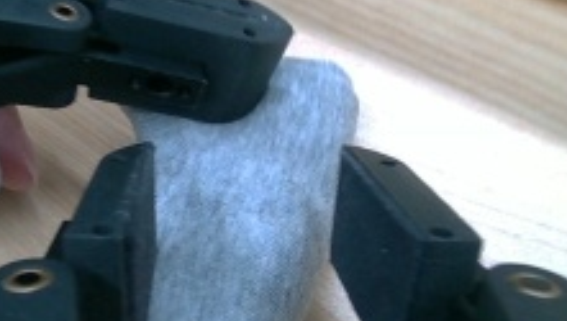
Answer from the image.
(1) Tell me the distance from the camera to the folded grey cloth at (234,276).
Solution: 9.5 cm
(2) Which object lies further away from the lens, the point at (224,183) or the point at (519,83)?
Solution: The point at (519,83)
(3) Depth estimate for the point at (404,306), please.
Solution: 7.3 cm
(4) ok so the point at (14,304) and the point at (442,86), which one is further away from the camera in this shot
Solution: The point at (442,86)
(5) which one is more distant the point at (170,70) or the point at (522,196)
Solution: The point at (522,196)
